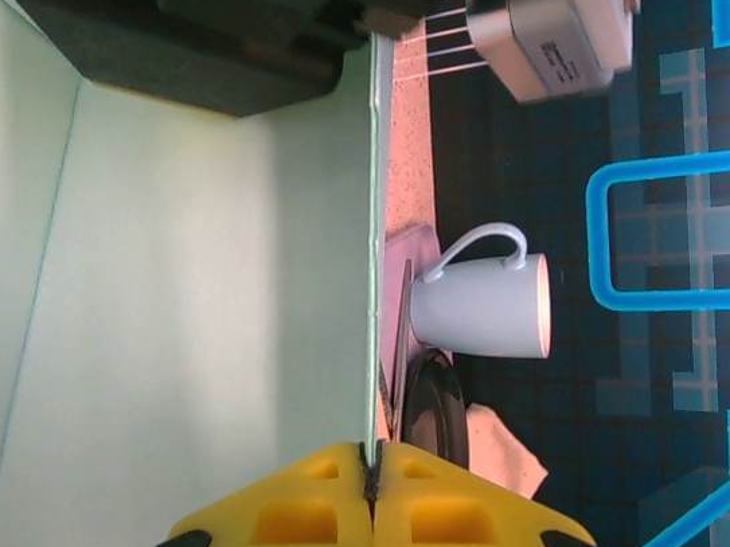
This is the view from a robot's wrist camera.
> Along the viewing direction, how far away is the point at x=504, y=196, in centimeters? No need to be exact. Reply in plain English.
Close to 51 cm.
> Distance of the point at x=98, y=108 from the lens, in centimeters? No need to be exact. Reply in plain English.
About 15 cm from the camera.
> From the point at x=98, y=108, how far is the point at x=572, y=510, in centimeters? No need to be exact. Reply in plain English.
Just about 52 cm.
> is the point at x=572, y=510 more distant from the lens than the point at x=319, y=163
Yes.
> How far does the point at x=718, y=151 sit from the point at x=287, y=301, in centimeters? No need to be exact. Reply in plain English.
~45 cm
